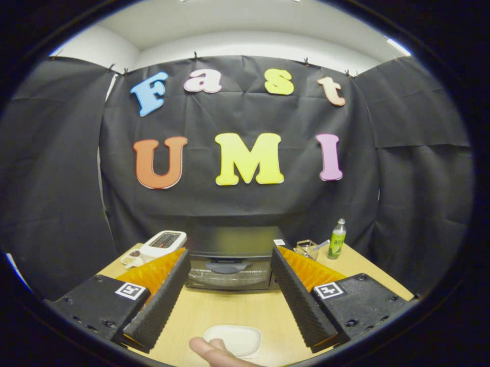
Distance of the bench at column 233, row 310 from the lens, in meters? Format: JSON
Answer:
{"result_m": 0.331}
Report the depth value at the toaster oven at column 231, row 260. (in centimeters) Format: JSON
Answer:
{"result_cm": 38.0}
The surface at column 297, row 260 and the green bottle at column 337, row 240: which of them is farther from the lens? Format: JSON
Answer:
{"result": "green bottle at column 337, row 240"}
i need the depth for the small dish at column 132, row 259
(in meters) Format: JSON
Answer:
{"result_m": 0.519}
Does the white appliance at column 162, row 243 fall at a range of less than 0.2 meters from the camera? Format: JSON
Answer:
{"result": false}
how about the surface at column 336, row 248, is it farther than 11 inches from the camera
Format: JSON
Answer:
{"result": true}
